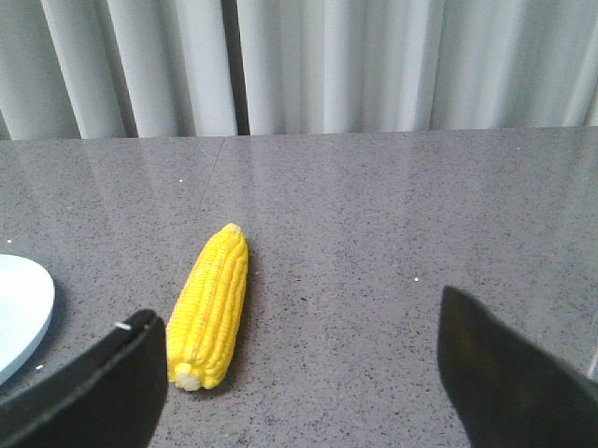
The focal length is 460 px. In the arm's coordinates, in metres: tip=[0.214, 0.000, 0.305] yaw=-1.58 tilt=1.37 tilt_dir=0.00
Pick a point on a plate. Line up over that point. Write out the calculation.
Plate: at (25, 284)
Going straight down, the gripper lands: below the image
Error right in the image ≈ -0.264 m
Error up in the image ≈ 0.240 m
Image right, in the arm's axes = (cos(yaw), sin(yaw)) = (cos(-1.58), sin(-1.58)) = (-0.009, -1.000)
Image up, in the arm's axes = (-sin(yaw), cos(yaw)) = (1.000, -0.009)
Move = error right · image right + error up · image up = -0.264 · (-0.009, -1.000) + 0.240 · (1.000, -0.009) = (0.242, 0.262) m
Goal = tip + move = (0.214, 0.000) + (0.242, 0.262) = (0.456, 0.262) m
Distance to move = √(0.242² + 0.262²) = 0.357 m
Already lined up (within 0.02 m)? 0.357 ≥ 0.02, so no
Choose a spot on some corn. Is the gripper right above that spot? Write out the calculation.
Corn: at (202, 327)
Going straight down, the gripper lands: below the image
Error right in the image ≈ -0.081 m
Error up in the image ≈ 0.149 m
Image right, in the arm's axes = (cos(yaw), sin(yaw)) = (cos(-1.58), sin(-1.58)) = (-0.009, -1.000)
Image up, in the arm's axes = (-sin(yaw), cos(yaw)) = (1.000, -0.009)
Move = error right · image right + error up · image up = -0.081 · (-0.009, -1.000) + 0.149 · (1.000, -0.009) = (0.150, 0.080) m
Goal = tip + move = (0.214, 0.000) + (0.150, 0.080) = (0.364, 0.080) m
Distance to move = √(0.150² + 0.080²) = 0.170 m
Lined up (within 0.02 m)? 0.170 ≥ 0.02, so no
